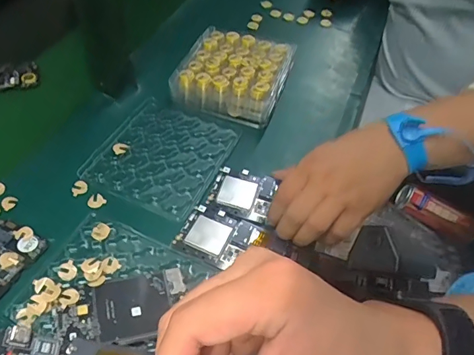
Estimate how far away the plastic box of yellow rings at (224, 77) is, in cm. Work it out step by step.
Edge pixels: (181, 61), (282, 88)
Actual size ~ 15.5 cm
Size in the image = sqrt((282 - 181)**2 + (88 - 61)**2) = 105 px
Focal length ~ 420 px
Distance = focal length * actual size / size in the image = 420 * 15.5 / 105 = 62.0 cm
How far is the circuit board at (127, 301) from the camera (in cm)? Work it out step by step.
Edge pixels: (67, 315), (185, 291)
Actual size ~ 11.4 cm
Size in the image = sqrt((185 - 67)**2 + (315 - 291)**2) = 120 px
Distance = focal length * actual size / size in the image = 420 * 11.4 / 120 = 39.9 cm
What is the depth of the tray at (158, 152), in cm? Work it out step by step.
Edge pixels: (77, 173), (238, 135)
Actual size ~ 20.7 cm
Size in the image = sqrt((238 - 77)**2 + (173 - 135)**2) = 165 px
Distance = focal length * actual size / size in the image = 420 * 20.7 / 165 = 52.7 cm
